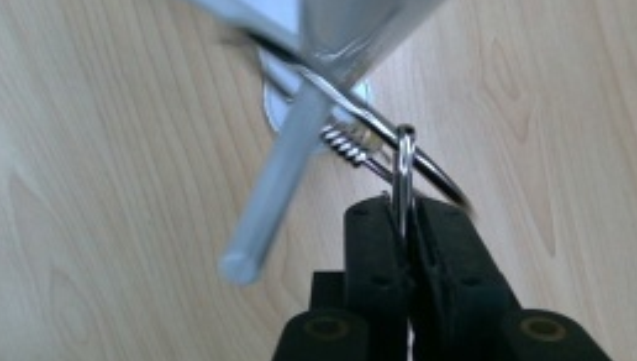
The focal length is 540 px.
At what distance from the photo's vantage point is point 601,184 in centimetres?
31.5

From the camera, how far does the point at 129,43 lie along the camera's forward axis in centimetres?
30.1

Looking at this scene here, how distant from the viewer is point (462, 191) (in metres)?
0.312

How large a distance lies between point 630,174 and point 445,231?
28.0cm

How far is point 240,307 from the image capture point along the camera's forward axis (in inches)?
12.24

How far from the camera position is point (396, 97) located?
0.308 metres

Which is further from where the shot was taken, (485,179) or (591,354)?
(485,179)

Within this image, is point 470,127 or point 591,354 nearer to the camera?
point 591,354

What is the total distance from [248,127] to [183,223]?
6.5 centimetres

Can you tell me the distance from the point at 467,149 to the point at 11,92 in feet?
0.833

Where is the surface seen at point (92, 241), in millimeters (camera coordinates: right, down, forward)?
(-125, 34, 307)

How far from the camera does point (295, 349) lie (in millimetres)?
66

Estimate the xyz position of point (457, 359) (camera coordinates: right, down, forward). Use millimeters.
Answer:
(20, 25, 74)

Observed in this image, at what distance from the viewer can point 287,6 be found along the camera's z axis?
0.300m

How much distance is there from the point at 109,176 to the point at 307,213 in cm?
11.1

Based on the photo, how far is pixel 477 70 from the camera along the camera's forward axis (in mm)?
308

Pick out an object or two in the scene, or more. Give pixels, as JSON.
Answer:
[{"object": "metal ring", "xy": [403, 171]}]
